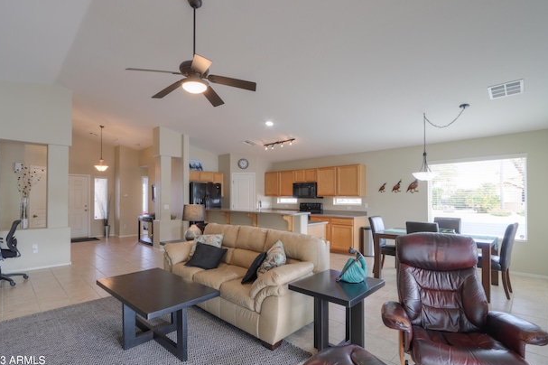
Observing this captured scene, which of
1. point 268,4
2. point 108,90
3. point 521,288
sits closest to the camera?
point 268,4

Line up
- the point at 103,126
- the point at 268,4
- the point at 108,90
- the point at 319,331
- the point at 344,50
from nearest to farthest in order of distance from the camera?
the point at 319,331 < the point at 268,4 < the point at 344,50 < the point at 108,90 < the point at 103,126

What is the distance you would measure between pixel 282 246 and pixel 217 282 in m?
0.79

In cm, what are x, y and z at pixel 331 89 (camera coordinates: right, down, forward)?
(84, -135, 414)

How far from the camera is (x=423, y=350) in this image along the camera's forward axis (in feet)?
5.76

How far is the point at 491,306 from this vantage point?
3.42 metres

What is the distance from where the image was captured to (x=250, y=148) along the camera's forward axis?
25.1 ft

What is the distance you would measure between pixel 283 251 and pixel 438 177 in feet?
13.8

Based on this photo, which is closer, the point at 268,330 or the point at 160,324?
the point at 268,330

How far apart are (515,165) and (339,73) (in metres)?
3.62

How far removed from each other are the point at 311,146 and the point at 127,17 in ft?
15.0

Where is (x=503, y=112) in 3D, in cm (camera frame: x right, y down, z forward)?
(331, -101, 412)

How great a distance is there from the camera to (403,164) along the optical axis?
6.13m

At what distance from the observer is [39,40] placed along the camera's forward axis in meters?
3.72

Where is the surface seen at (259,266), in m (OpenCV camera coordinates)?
(-0.15, 0.88, 2.93)

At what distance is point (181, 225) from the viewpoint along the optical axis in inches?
274

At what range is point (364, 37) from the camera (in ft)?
9.87

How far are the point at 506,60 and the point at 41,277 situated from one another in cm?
704

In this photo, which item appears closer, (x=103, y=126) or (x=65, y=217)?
(x=65, y=217)

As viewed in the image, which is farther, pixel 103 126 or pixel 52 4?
pixel 103 126

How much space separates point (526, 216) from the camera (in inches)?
185

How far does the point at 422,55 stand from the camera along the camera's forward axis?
312cm

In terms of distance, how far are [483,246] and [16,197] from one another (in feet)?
28.6
